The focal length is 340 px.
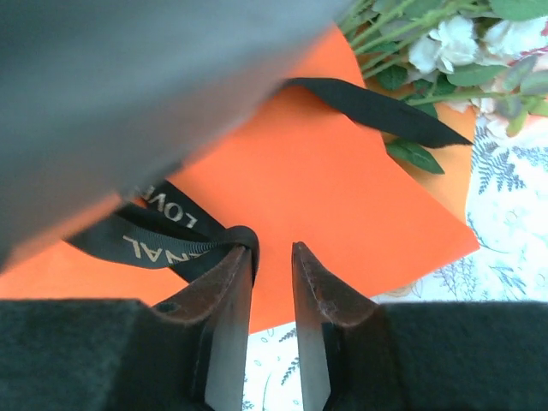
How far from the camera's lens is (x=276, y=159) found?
22.5cm

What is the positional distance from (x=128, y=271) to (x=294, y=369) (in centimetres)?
13.2

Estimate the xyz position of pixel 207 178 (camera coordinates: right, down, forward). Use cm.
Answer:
(-4.4, -1.7, 21.7)

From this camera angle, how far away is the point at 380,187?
0.777ft

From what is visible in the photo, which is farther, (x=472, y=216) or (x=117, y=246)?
(x=472, y=216)

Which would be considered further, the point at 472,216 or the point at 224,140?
the point at 472,216

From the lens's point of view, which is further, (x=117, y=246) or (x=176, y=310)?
(x=117, y=246)

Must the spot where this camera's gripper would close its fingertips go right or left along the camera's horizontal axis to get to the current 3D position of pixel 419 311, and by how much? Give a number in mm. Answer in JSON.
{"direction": "right", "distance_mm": 16}

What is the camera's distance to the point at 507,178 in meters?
0.311

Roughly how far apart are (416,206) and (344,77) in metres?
0.105

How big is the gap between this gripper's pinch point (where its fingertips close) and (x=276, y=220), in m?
0.073

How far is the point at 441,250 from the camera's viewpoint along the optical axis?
24.5 cm

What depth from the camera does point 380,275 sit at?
0.236 metres

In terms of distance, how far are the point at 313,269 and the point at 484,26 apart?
0.846 feet

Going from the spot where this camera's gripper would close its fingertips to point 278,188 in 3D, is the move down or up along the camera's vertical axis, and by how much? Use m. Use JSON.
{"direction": "up", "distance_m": 0.029}

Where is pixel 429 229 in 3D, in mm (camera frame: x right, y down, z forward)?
(111, 19, 242)

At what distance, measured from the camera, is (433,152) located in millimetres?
296

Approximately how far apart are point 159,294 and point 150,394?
18.8cm

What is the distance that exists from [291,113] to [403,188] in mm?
96

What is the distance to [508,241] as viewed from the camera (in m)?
0.294

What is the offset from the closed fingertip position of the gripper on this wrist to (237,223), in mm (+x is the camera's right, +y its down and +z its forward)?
(-23, -7, 68)

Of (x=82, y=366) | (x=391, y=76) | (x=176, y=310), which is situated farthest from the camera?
(x=391, y=76)

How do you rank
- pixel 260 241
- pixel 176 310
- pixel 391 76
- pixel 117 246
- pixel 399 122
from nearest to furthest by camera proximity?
pixel 176 310 < pixel 117 246 < pixel 260 241 < pixel 399 122 < pixel 391 76

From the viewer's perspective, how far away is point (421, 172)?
28.8 cm

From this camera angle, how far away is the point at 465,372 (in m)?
0.030

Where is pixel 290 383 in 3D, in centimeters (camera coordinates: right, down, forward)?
(1.0, 12.4, 23.2)

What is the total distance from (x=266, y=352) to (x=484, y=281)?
0.191 m
